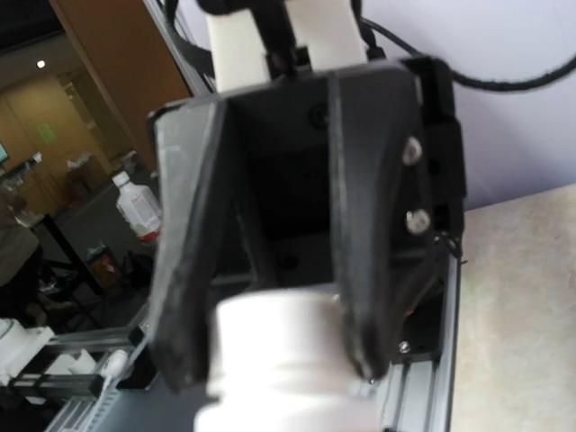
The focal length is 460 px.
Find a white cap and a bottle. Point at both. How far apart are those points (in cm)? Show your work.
White cap: pixel (121, 179), depth ≈ 84.7 cm
Bottle: pixel (137, 204), depth ≈ 83.8 cm
Offset in the image plane ≈ 6.0 cm
Depth offset = 84.7 - 83.8 = 0.9 cm
Total distance = √(offset in the image plane² + depth offset²) = √(6.0² + 0.9²) = 6.1 cm
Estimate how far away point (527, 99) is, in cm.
56.4
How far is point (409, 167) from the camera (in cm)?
11.8
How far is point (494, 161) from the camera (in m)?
0.623
